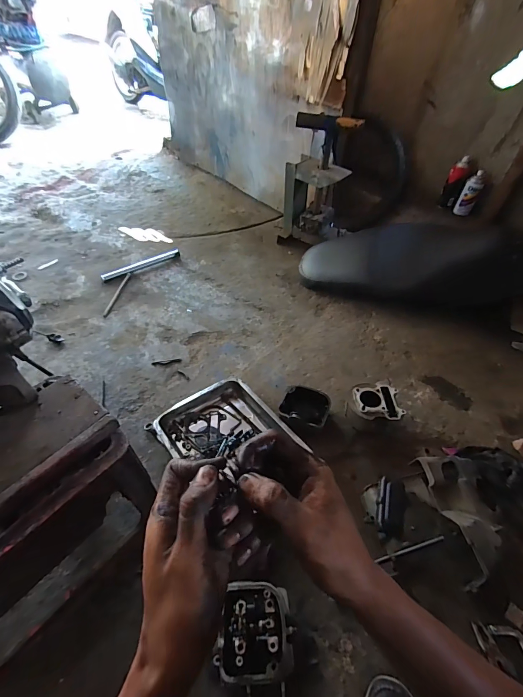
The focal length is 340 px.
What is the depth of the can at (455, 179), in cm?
130.7
